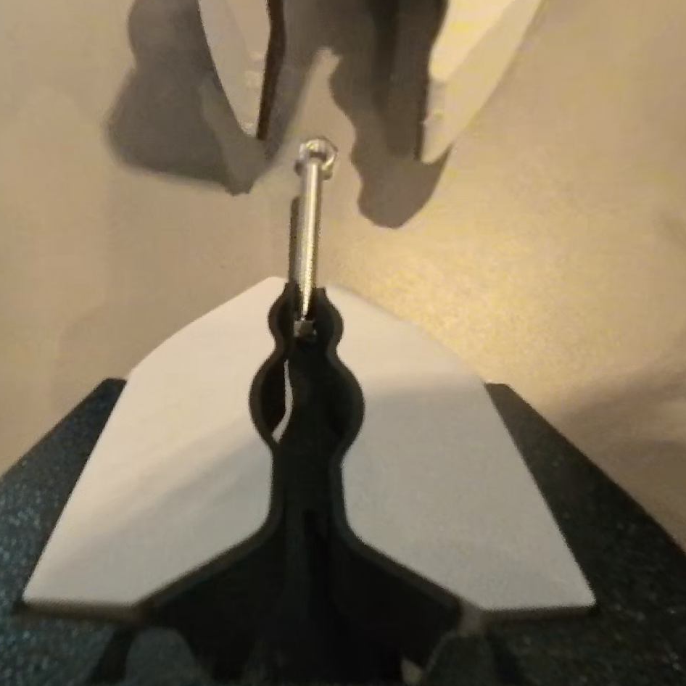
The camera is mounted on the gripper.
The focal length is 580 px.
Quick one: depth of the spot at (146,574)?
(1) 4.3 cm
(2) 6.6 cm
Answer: (2)
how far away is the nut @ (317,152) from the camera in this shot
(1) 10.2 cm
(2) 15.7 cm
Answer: (2)
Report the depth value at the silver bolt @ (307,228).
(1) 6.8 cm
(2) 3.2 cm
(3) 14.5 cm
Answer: (3)
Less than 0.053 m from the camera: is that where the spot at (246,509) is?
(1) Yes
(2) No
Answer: (2)
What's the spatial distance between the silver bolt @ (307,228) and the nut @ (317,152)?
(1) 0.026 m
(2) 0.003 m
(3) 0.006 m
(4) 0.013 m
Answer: (1)
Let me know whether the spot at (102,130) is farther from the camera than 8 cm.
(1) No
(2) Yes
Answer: (2)
